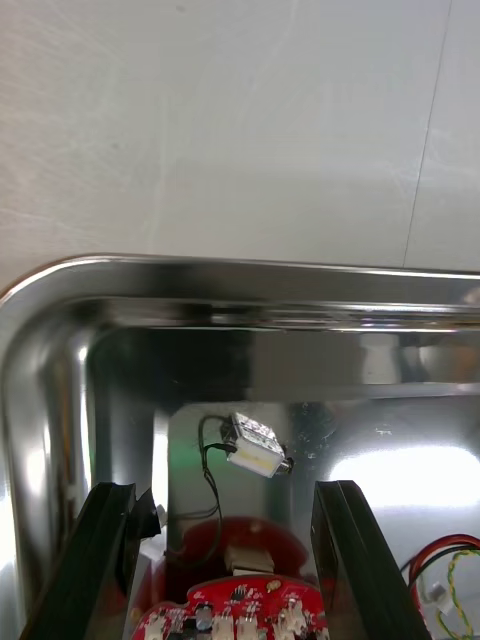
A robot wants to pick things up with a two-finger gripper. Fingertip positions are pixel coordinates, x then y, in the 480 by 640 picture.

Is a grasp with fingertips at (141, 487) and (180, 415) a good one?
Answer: No

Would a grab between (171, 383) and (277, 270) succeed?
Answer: No

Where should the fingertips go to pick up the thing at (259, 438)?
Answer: [[232, 479], [271, 408]]

